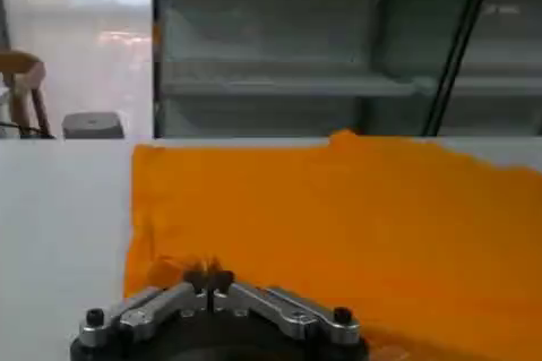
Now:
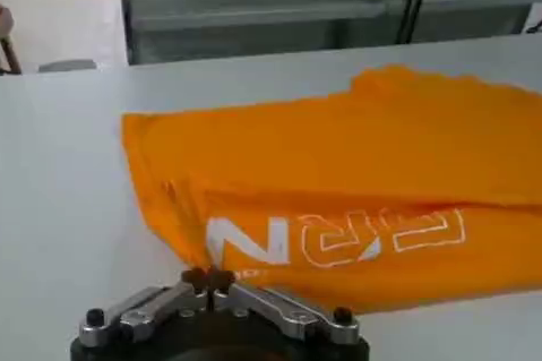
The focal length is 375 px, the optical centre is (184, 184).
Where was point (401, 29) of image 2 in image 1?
[431, 111]
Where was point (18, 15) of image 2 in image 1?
[51, 65]
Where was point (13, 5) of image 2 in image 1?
[47, 54]
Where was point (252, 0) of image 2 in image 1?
[281, 70]
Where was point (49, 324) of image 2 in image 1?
out of view
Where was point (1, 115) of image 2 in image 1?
[17, 188]
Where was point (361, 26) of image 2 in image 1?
[389, 103]
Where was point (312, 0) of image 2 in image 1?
[341, 75]
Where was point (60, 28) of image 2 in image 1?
[90, 81]
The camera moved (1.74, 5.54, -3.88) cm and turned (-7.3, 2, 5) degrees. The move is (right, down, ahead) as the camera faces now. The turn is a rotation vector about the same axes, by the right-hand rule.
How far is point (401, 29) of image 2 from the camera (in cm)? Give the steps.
In image 1: (431, 111)
Lens distortion: small
Corrected for the turn = (431, 111) rotated by (7.3, -2, -5) degrees = (412, 41)
Shift in y = 41 - 29 = 12 px
Pixels from centre = 41 - 184 = -143 px
Depth = (focal length * move down - pixels from centre * move ahead) / shift = (375 * 5.54 - (-143) * (-3.88)) / 12 = (2077.5 - 554.84) / 12 = 1522.66 / 12 = 126.9 cm
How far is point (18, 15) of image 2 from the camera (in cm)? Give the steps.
In image 1: (51, 65)
Lens distortion: small
Corrected for the turn = (51, 65) rotated by (7.3, -2, -5) degrees = (16, 22)
Shift in y = 22 - 15 = 7 px, too small to triangulate
Depth by eye ≈ 169.7 cm
